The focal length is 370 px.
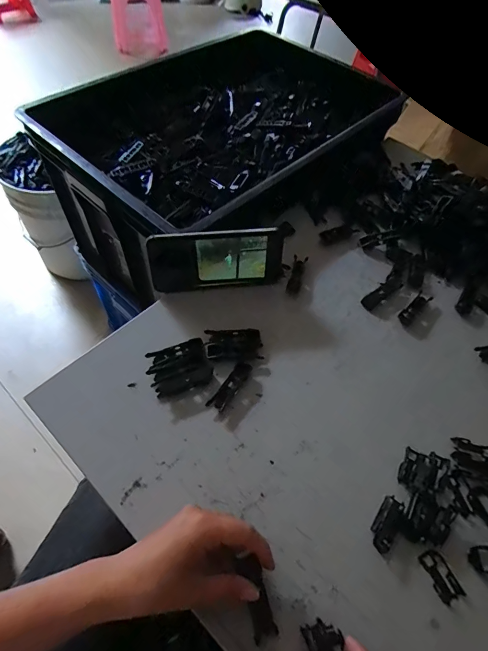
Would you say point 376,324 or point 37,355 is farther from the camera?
point 37,355

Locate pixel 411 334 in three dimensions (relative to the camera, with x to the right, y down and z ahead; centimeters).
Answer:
(21.7, 1.2, 47.7)

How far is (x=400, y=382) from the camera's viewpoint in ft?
1.421

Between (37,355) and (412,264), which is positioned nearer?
(412,264)

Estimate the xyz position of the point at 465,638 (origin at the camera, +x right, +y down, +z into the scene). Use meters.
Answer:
(0.190, 0.268, 0.314)

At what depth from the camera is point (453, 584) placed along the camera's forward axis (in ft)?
1.091

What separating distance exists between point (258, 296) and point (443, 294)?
0.873 ft

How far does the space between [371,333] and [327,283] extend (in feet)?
0.311

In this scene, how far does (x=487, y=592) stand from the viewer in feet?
1.085

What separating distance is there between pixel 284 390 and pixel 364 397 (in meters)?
0.092

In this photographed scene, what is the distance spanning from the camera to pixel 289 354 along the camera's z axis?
446mm

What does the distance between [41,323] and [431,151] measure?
1.463m

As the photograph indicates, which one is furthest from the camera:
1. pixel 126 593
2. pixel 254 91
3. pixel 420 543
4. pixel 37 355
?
pixel 37 355

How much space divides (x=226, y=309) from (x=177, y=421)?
0.151 metres

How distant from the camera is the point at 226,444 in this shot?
39.2 cm

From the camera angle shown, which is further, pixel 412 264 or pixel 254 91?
pixel 254 91

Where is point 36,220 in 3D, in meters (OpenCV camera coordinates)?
(-0.590, -0.297, 1.043)

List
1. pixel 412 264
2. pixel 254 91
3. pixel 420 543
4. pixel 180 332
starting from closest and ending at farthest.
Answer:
pixel 420 543 < pixel 180 332 < pixel 412 264 < pixel 254 91

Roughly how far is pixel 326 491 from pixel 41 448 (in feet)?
2.742

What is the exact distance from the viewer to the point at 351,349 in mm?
451

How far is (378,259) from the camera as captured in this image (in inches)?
21.29

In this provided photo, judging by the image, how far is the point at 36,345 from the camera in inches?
42.56

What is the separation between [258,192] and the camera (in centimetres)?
50.0
